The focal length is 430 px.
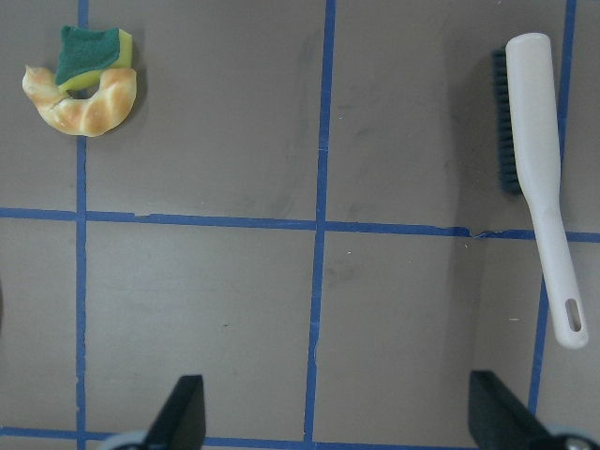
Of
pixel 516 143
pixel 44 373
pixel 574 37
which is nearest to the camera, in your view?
pixel 516 143

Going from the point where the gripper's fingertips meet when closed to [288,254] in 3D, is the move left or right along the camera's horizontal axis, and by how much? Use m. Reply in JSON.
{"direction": "left", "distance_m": 0.029}

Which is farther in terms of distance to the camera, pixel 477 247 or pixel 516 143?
pixel 477 247

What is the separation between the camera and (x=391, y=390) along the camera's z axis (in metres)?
0.464

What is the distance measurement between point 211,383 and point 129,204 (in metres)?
0.208

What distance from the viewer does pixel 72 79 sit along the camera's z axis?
407 mm

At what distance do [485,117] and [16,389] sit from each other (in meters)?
0.571

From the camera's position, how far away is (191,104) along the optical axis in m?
0.436

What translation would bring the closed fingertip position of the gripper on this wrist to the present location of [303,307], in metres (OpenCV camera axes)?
(-0.013, 0.029, 0.296)

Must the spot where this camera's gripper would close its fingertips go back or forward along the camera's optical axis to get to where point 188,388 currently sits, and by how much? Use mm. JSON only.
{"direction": "back", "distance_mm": 27}

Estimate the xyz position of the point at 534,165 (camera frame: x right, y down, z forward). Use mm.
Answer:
(205, -51, 388)

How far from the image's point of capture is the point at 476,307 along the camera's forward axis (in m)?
0.456

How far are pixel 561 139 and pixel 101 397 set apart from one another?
55.2 cm

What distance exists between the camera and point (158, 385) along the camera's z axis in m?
0.464

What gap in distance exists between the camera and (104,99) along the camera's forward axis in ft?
1.339

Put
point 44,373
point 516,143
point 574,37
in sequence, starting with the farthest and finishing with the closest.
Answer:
point 44,373, point 574,37, point 516,143

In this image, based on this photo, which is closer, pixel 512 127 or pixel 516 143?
pixel 516 143

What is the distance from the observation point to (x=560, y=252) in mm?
377

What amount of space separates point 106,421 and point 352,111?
421 mm

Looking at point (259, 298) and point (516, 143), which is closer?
point (516, 143)

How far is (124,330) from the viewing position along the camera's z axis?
0.458 meters

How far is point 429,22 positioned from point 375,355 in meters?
0.344

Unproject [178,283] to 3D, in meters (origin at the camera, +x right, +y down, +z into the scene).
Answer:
(-0.133, 0.064, 0.453)

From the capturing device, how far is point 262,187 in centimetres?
44.3

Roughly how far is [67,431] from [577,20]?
2.238 ft

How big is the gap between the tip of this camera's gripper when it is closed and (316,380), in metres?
0.322

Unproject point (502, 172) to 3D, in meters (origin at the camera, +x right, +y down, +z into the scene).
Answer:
(0.201, -0.050, 0.442)
